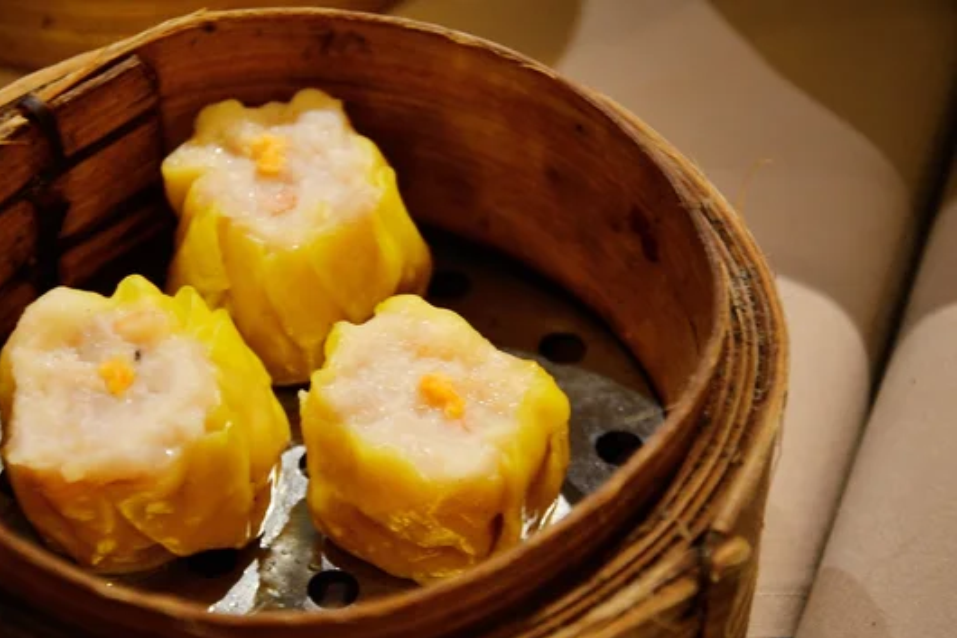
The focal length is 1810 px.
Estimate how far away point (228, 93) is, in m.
0.303
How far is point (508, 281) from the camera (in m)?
0.312
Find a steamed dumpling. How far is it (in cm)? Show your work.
Position in the image: (289, 226)
Edge pixels: (221, 103), (351, 320)
Apparent size = sqrt((351 - 221)^2 + (320 - 103)^2) = 253 px
Physical size: about 4.1 cm
Distance = focal length * physical size / apparent size = 1810 * 4.1 / 253 = 29.3 cm
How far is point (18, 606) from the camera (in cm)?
22.2
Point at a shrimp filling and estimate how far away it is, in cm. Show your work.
Position in the image: (282, 170)
Edge pixels: (172, 154), (378, 187)
Apparent size = sqrt((378 - 172)^2 + (187 - 154)^2) = 209 px
Physical size: about 3.4 cm
Distance = focal length * physical size / apparent size = 1810 * 3.4 / 209 = 29.4 cm
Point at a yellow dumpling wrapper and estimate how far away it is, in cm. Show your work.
Position in the image: (138, 425)
Edge pixels: (26, 309), (250, 537)
Apparent size = sqrt((250 - 26)^2 + (537 - 309)^2) = 320 px
Physical size: about 4.6 cm
Distance = focal length * physical size / apparent size = 1810 * 4.6 / 320 = 26.0 cm
